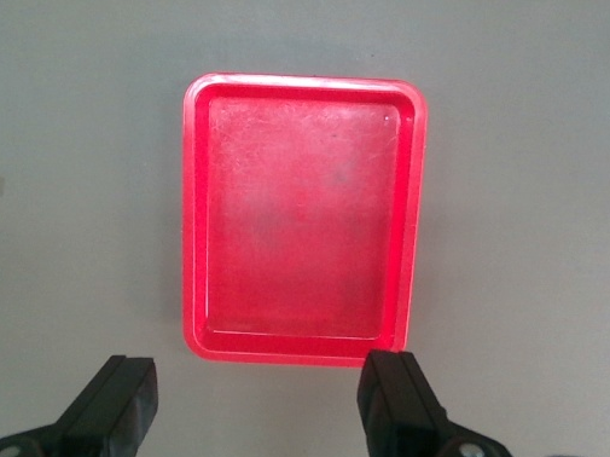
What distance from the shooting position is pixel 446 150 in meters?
0.541

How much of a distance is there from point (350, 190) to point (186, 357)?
294mm

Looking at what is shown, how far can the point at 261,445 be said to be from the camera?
0.618 m

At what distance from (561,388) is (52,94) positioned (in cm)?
71.7

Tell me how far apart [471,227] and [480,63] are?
188 mm

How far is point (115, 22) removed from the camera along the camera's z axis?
510 mm

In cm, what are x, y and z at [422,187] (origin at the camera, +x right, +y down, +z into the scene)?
(13.7, -4.8, 55.0)

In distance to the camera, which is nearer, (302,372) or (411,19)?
(411,19)

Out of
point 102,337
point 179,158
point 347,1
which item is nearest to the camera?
point 347,1

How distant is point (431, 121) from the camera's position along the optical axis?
534mm

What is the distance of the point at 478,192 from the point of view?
55.1 cm

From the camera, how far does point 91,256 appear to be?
566 mm

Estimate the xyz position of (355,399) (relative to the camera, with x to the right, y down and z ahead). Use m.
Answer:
(0.064, 0.218, 0.603)

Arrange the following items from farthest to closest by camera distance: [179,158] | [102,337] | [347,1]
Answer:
[102,337] → [179,158] → [347,1]

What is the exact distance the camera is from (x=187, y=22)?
20.12 inches

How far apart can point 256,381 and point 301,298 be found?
0.414ft

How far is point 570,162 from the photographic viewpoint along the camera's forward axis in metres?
0.544

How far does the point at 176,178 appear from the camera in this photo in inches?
21.53

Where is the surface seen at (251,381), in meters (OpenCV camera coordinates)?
(-0.068, 0.194, 0.599)

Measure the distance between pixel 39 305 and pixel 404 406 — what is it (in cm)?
56.5

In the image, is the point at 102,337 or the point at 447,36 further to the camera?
the point at 102,337

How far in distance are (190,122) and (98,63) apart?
0.429 ft
